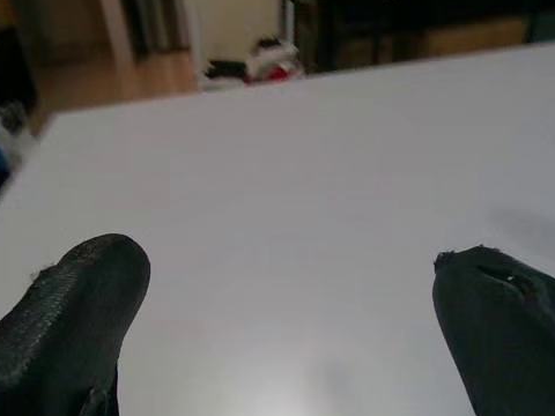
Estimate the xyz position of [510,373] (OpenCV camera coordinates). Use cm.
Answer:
(3.7, 2.6, 7.7)

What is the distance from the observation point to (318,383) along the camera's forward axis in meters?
0.25

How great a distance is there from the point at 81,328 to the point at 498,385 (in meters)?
0.07

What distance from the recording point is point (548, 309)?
72mm

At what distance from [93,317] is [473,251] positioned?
0.226ft

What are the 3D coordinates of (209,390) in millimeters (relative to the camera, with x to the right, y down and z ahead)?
(-36, 96, 245)

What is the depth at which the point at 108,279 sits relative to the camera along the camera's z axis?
8.0 centimetres

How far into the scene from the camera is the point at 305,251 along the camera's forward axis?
34.9 cm

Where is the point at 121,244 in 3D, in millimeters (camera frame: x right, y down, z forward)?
(-30, 7, 90)

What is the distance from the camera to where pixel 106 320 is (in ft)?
0.26

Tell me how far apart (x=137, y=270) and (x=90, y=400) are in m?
0.03

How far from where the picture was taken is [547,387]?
6.8cm

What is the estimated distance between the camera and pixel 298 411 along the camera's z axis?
0.23 m

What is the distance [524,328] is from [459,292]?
0.02 meters

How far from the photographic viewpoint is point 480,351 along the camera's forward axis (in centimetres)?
8.5

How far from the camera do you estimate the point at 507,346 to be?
0.253ft

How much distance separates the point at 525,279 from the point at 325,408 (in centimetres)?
17.7
